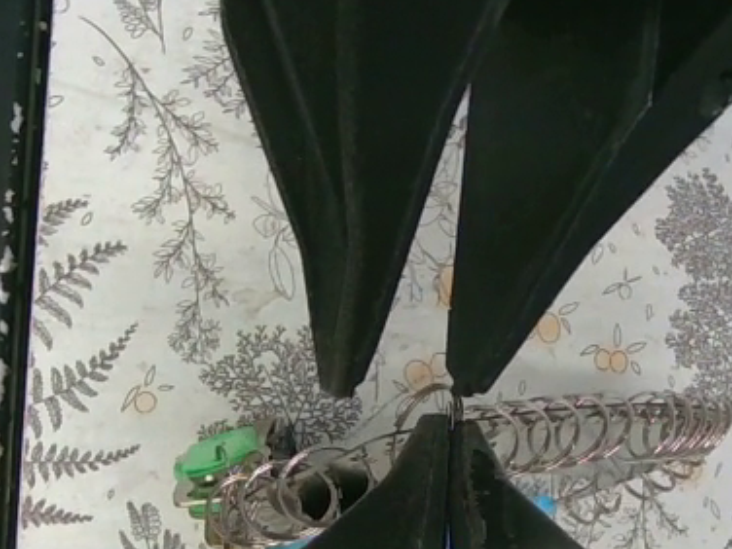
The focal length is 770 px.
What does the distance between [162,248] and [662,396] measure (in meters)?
0.214

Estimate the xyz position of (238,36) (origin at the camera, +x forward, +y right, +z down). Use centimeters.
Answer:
(14.6, -2.3, -4.3)

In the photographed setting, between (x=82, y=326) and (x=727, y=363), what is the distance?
270 millimetres

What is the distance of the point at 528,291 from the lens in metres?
0.135

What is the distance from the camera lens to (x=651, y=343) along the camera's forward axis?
1.064ft

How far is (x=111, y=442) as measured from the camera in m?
0.271

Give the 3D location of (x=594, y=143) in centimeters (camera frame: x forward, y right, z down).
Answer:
(11.6, 3.5, -2.0)

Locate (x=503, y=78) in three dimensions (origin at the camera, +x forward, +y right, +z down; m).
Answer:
(0.144, 0.026, -0.036)

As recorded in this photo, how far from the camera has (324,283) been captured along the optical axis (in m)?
0.140

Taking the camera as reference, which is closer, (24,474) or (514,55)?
(514,55)

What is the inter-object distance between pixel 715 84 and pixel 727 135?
0.274 m

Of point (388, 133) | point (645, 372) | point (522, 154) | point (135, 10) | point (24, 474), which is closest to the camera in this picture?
point (388, 133)

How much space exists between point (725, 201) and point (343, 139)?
293 millimetres

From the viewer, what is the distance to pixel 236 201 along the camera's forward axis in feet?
0.963

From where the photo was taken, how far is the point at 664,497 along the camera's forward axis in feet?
1.032

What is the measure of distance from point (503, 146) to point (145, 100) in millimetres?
187

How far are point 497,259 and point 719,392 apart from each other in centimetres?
23.7

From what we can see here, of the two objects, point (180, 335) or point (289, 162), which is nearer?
point (289, 162)

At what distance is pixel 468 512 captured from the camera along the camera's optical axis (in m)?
0.092

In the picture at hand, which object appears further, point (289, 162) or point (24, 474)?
point (24, 474)

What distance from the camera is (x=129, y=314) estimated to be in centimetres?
27.9

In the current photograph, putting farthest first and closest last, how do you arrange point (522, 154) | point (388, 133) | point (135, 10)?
point (135, 10), point (522, 154), point (388, 133)

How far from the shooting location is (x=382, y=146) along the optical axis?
0.351 feet
